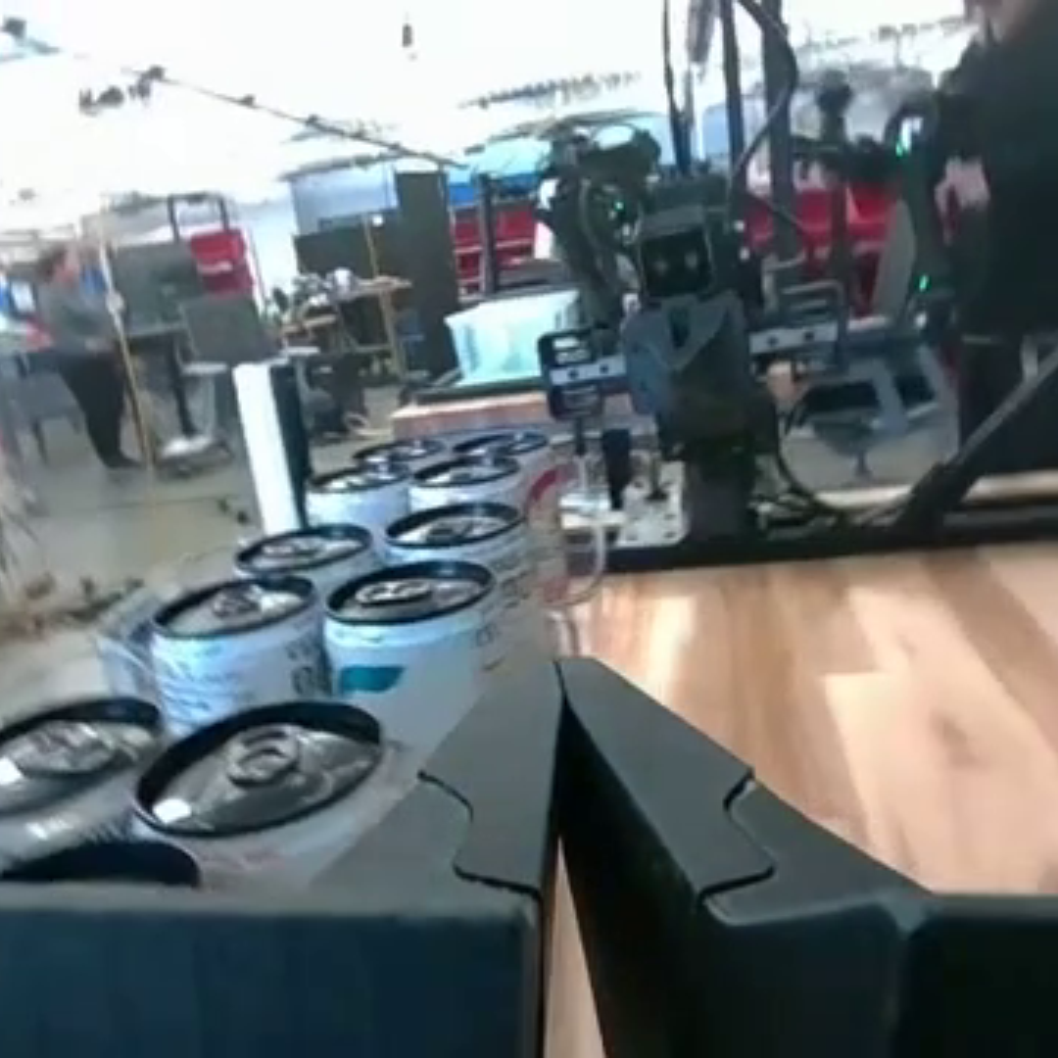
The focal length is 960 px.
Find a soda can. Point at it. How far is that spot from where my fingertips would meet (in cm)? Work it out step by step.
Where the fingertips would meet: pixel (567, 702), depth ~ 11.0 cm
Soda can: pixel (409, 621), depth ~ 27.8 cm
Ahead = object depth - fingertip depth = 27.8 - 11.0 = 16.8 cm
Right of the fingertips ~ -3.0 cm
Down from the fingertips ~ 0.6 cm
Distance = sqrt(ahead**2 + right**2 + down**2) = sqrt(16.8**2 + (-3.0)**2 + 0.6**2) = 17.1 cm
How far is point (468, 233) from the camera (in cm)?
348.9
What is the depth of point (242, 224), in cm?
368.3
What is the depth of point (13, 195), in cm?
373.0
